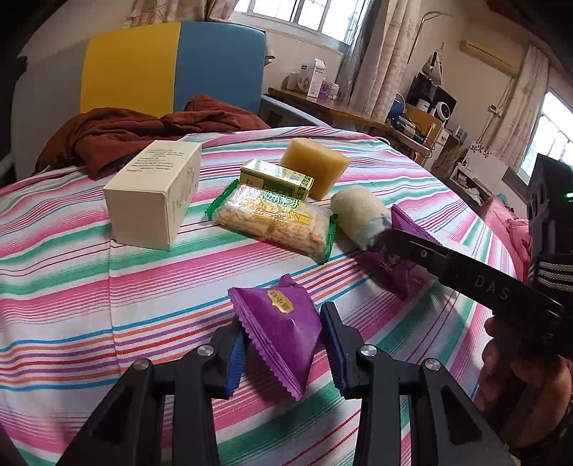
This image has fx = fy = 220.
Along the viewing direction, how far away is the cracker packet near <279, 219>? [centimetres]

17.7 cm

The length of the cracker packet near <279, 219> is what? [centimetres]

10.9 cm

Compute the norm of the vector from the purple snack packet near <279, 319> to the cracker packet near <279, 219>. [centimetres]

10.1 cm

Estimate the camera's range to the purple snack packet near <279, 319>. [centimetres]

9.2 cm

